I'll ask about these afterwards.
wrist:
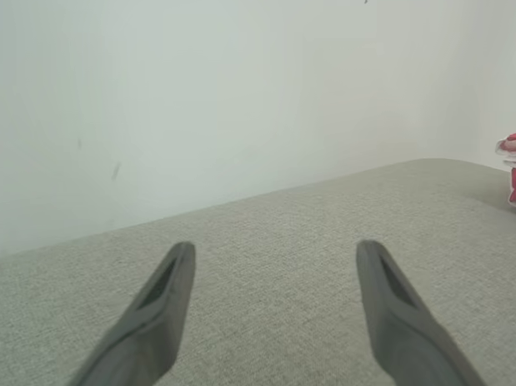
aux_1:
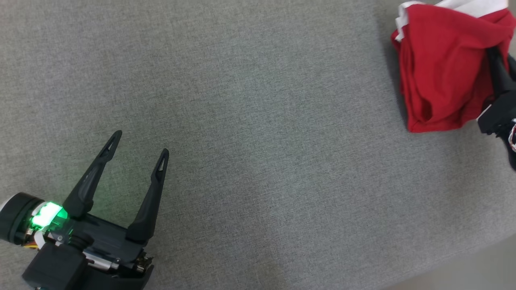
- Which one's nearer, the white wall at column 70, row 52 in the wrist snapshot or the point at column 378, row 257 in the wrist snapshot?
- The point at column 378, row 257 in the wrist snapshot
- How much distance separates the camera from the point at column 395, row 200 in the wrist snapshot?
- 0.377 meters
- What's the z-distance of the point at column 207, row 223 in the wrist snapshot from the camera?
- 0.316 meters
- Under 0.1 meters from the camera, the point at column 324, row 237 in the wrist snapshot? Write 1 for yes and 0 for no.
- 0
